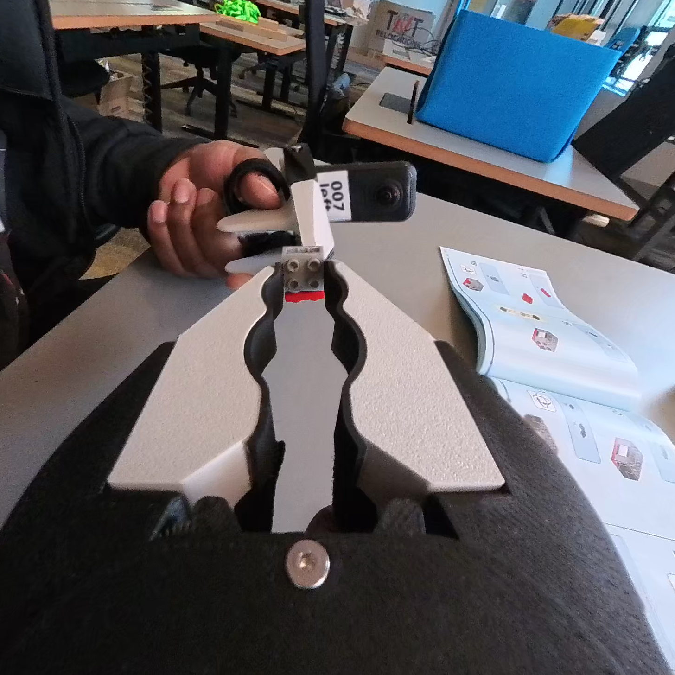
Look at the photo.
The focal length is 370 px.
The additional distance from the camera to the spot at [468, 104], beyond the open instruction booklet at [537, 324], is 65.1 centimeters.
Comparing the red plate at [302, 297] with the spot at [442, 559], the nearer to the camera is the spot at [442, 559].
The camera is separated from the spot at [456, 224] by 49.1 centimeters.
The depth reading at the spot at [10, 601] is 4.9 centimeters.
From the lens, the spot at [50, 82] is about 22.6 centimeters away.
